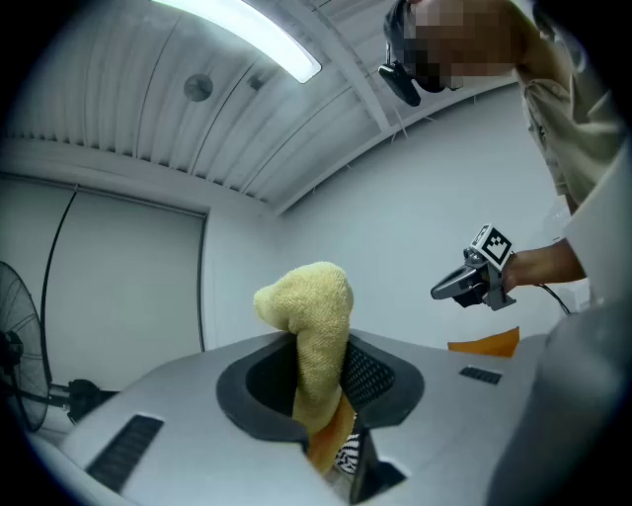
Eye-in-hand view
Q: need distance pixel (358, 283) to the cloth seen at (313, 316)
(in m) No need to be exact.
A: About 1.5 m apart.
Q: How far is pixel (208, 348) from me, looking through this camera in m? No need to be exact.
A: Approximately 1.1 m.
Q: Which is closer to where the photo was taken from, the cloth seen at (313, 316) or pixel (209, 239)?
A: That's the cloth seen at (313, 316).
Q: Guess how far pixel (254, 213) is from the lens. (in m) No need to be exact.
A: It's about 2.1 m away.
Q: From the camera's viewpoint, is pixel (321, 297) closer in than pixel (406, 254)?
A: yes
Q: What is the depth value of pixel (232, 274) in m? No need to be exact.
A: 1.6 m, roughly.
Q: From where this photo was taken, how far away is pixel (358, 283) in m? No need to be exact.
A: Roughly 1.4 m.
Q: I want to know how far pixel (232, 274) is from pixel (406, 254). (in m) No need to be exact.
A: It's about 1.8 m.
